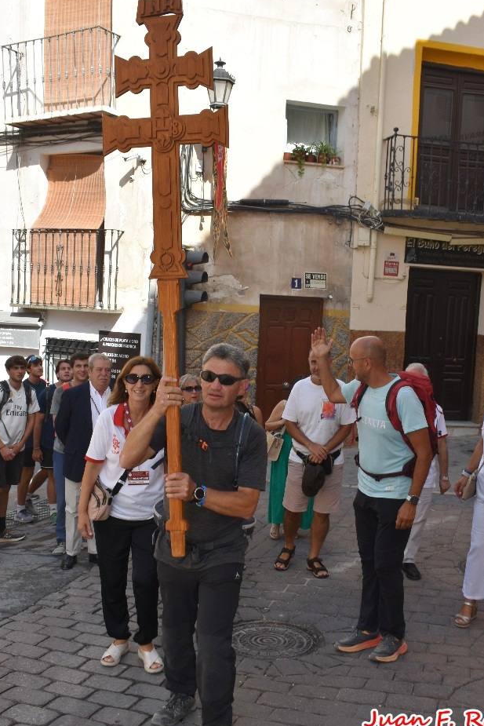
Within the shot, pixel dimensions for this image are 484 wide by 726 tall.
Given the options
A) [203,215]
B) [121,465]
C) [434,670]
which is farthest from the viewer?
[203,215]

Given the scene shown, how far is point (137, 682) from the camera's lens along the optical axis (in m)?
4.34

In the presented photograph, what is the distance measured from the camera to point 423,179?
13060 mm

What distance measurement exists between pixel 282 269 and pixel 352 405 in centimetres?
770

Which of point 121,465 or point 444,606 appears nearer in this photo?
point 121,465

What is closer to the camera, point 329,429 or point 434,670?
point 434,670

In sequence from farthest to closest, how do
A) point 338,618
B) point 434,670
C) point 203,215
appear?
point 203,215 > point 338,618 > point 434,670

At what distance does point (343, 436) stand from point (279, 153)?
736 cm

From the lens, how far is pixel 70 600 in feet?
18.5

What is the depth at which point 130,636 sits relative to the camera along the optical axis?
4.78m

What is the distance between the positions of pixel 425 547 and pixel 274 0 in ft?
30.0

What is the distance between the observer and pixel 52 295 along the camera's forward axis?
13.3 meters

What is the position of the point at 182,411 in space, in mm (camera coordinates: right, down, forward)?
(-289, 236, 3679)

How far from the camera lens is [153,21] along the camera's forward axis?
3734mm

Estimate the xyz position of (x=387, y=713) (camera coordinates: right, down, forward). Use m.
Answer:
(0.77, 1.85, 4.00)

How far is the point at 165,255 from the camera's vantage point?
3669 millimetres

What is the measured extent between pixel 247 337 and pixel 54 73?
5.86m

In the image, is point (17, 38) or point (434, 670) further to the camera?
point (17, 38)

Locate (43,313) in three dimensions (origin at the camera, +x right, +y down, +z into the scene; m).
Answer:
(-3.56, -0.89, 13.65)

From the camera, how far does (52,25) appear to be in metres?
13.5

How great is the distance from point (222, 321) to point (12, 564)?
639cm

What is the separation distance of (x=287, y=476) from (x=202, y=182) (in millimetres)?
6762

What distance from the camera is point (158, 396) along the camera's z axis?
3.48 metres
